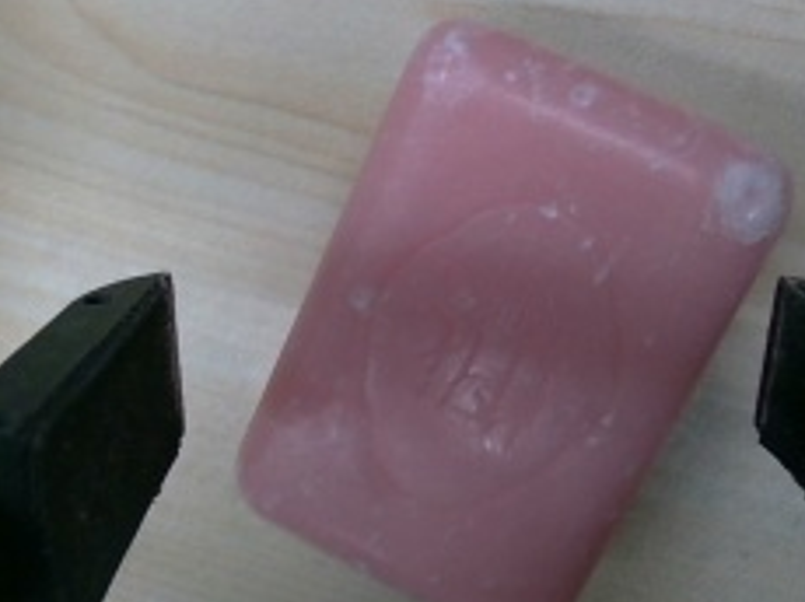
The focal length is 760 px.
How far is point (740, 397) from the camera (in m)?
0.12
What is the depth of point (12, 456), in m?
0.06
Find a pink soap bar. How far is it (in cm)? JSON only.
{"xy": [558, 225], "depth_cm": 9.7}
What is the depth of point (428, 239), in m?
0.10
